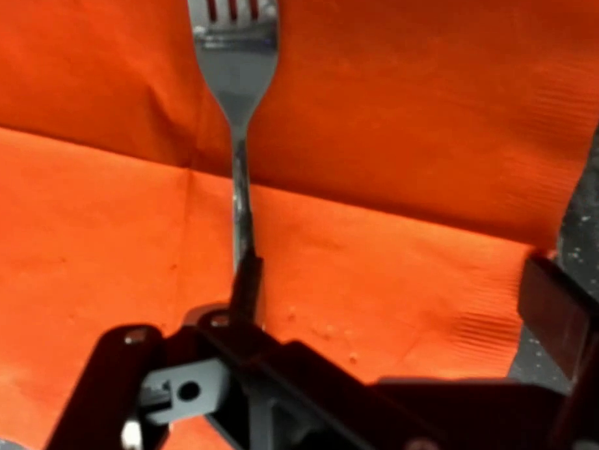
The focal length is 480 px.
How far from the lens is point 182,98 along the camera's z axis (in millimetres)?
149

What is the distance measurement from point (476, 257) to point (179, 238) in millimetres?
99

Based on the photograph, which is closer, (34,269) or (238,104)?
(238,104)

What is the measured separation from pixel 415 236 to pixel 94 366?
0.332ft

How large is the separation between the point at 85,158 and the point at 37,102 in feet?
0.072

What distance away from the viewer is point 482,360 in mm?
167

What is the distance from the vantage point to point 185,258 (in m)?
0.163

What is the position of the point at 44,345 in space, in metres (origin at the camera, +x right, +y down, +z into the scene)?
(-0.095, 0.045, 0.179)

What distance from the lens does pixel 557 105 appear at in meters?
0.142

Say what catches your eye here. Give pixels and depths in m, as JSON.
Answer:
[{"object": "fork", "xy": [237, 88], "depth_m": 0.142}]

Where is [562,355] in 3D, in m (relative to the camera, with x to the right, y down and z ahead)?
(0.075, 0.037, 0.135)

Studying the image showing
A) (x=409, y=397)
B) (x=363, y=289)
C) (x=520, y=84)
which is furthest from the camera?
(x=363, y=289)

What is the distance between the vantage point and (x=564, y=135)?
0.144 meters

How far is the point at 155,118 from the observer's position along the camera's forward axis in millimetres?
151

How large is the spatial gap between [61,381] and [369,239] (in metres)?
0.129

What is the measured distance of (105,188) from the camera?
159 millimetres

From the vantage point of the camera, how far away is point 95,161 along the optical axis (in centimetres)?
15.6

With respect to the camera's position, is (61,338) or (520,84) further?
(61,338)
